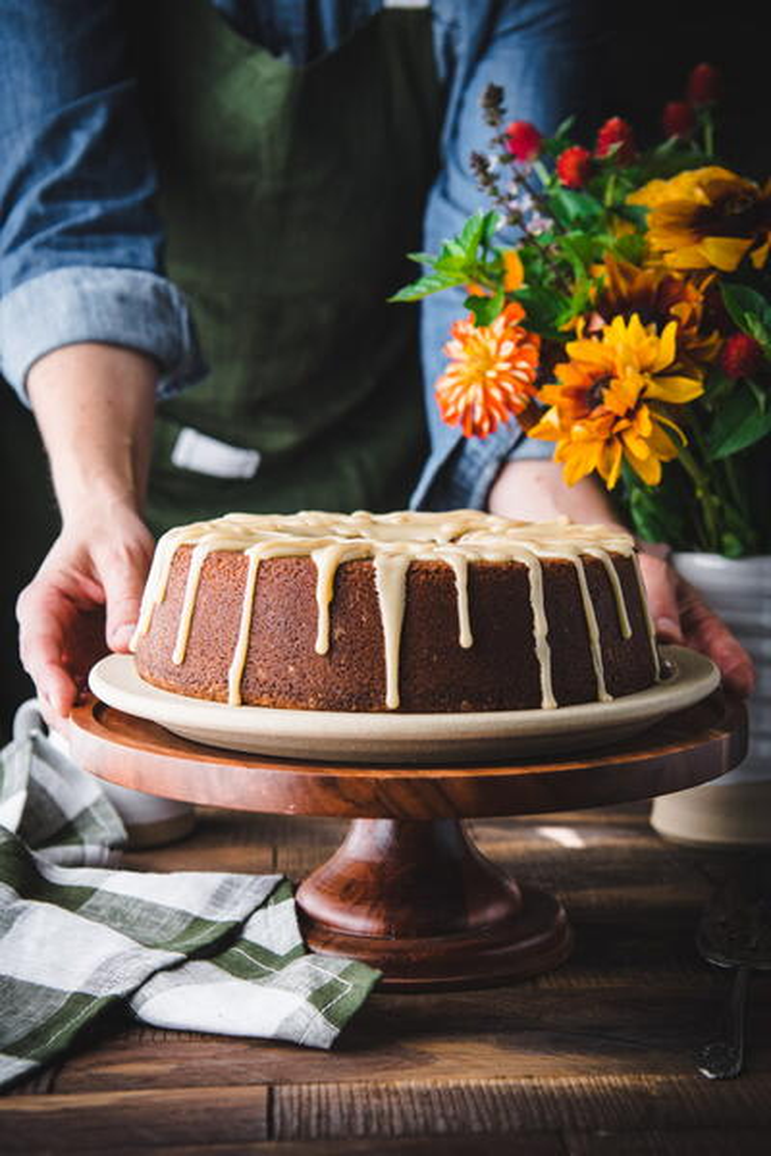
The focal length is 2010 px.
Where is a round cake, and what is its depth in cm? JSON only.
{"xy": [394, 611], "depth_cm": 92.4}
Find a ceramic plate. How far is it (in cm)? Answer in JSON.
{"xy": [409, 727], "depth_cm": 87.0}
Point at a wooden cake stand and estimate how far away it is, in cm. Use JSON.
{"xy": [419, 831], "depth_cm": 97.1}
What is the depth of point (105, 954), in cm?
90.7
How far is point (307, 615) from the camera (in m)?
0.94
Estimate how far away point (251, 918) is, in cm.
95.9
